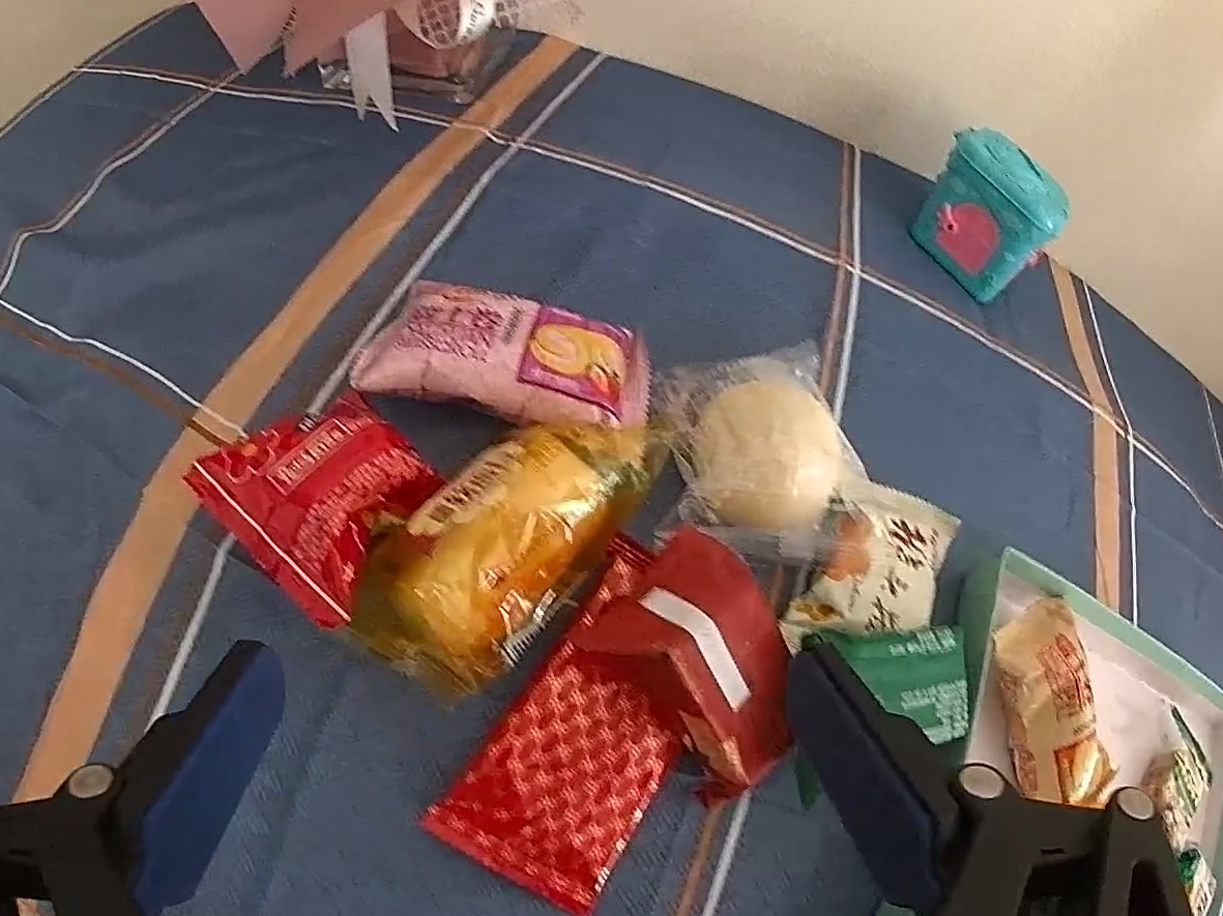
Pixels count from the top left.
[request] If the green packet seen at (915,673) were pushed a little toward the left edge of the frame, would it get farther from the centre?
[reply] no
[request] Suppose this picture is shown in a mirrored, selfie-style preview. Does the pink packet seen at (524,360) appear on the right or left side of the green packet seen at (915,673)?
[reply] right
[request] Coming at the pink packet seen at (524,360) from the same side as the round bun: is that the left or right in the camera image?
[reply] right
[request] To slide the teal tin seen at (990,215) toward the centre of the photo, which side of it should I push, right or left?
[reply] right
